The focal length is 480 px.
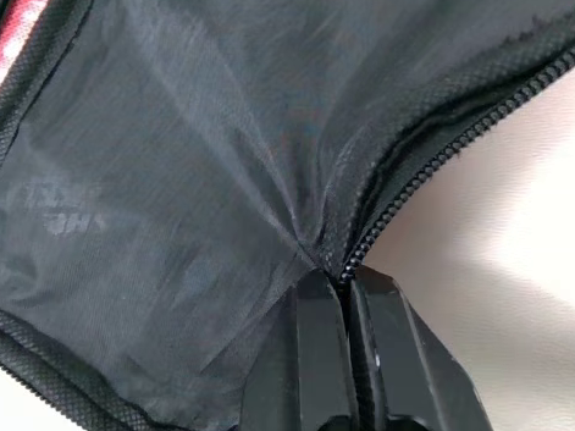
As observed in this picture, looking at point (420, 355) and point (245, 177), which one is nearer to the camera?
point (420, 355)

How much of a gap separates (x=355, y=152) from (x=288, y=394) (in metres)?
0.053

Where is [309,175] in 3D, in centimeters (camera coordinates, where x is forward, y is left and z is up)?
(10.8, -0.5, 0.9)

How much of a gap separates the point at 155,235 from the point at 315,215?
4.2cm

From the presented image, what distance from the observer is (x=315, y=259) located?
102 mm

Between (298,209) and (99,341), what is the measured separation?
0.205ft

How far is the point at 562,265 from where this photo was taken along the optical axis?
0.112 metres

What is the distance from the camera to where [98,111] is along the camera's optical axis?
13.7 centimetres

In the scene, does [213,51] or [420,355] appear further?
[213,51]

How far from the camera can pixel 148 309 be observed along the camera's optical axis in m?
0.117

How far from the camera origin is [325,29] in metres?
0.115

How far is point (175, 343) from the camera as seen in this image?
0.378ft

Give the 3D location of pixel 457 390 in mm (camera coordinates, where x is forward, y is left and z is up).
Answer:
(63, -23, -23)

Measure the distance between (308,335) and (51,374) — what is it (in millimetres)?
85

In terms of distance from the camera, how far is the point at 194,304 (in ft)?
0.377

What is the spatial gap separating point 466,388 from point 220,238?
69 mm

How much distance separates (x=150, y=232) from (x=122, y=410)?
0.044 meters

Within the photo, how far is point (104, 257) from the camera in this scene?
0.125m

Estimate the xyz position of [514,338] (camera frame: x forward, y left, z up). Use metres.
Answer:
(0.111, -0.053, -0.029)

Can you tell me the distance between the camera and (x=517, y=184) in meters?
0.114
